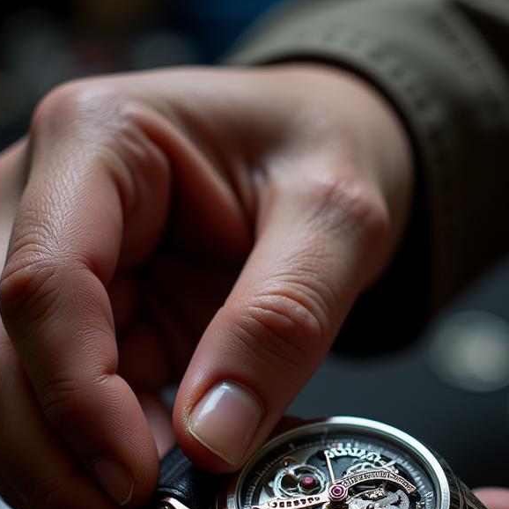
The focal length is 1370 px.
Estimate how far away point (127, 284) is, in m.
0.26
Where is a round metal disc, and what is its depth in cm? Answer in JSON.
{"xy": [476, 352], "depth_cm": 36.9}
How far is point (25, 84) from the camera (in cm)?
49.0
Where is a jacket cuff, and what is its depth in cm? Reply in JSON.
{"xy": [438, 151], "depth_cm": 27.3}
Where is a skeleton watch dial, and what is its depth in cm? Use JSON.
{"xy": [336, 497], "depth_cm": 22.4}
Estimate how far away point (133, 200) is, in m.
0.24
